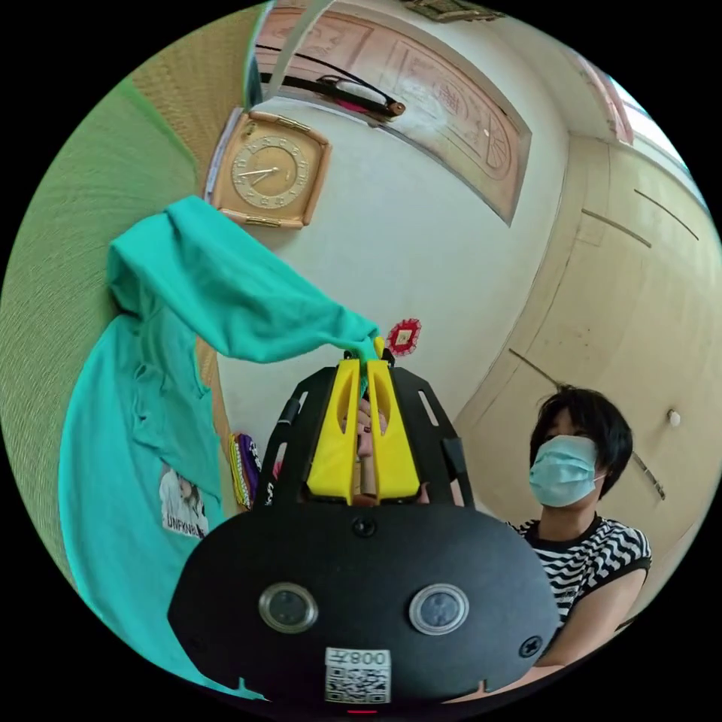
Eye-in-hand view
Say the depth of the spot at pixel [238, 492]. I need it in cm. Answer: Depth: 89.5 centimeters.
